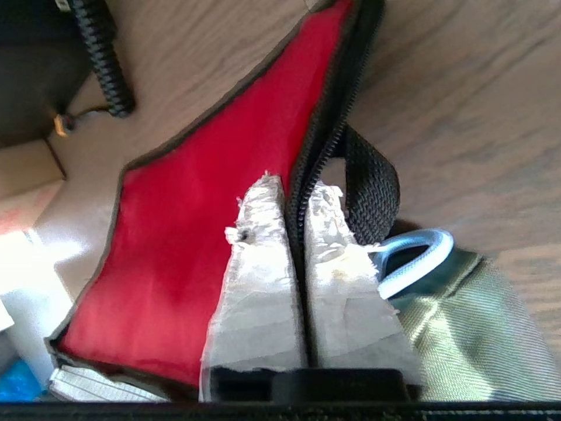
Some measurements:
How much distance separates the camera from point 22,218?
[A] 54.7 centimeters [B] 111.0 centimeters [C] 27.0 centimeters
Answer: A
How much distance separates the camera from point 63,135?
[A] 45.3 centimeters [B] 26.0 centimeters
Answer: A
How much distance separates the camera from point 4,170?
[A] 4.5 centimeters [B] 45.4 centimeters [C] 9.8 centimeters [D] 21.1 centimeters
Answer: B
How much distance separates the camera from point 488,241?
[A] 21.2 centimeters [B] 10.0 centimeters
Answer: A
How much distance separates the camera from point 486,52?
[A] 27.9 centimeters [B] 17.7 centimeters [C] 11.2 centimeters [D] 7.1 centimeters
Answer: B
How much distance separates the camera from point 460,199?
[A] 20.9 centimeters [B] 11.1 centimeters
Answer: A
